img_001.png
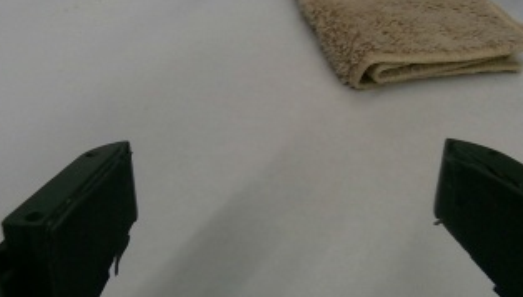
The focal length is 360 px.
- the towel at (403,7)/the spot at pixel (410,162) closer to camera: spot at pixel (410,162)
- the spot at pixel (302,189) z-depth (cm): 16.9
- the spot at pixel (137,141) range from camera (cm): 17.2
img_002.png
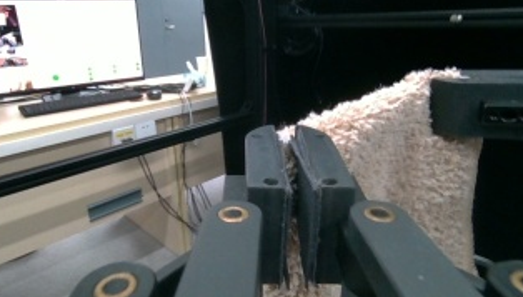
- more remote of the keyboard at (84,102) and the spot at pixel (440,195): keyboard at (84,102)
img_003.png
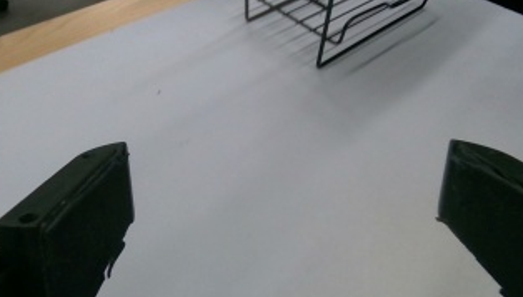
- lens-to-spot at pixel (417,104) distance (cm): 32.9
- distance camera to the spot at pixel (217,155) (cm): 27.6
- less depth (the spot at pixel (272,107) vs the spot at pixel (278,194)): spot at pixel (278,194)
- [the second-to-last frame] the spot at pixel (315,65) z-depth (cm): 128.9
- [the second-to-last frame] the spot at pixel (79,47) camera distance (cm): 142.5
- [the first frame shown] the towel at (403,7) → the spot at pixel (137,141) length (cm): 17.8
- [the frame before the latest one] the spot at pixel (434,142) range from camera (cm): 16.5
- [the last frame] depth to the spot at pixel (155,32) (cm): 37.3
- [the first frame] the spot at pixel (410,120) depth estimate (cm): 20.0
